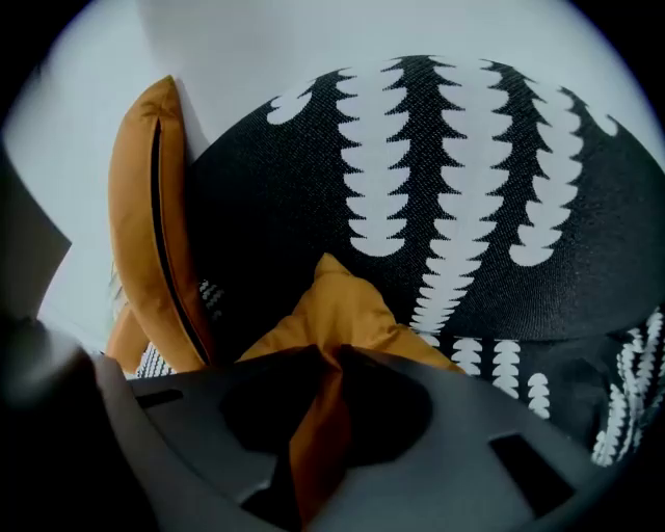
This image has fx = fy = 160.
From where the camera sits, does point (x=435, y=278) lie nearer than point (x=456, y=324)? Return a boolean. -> True
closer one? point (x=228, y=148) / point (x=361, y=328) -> Point (x=361, y=328)
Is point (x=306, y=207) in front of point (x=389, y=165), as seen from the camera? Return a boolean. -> False
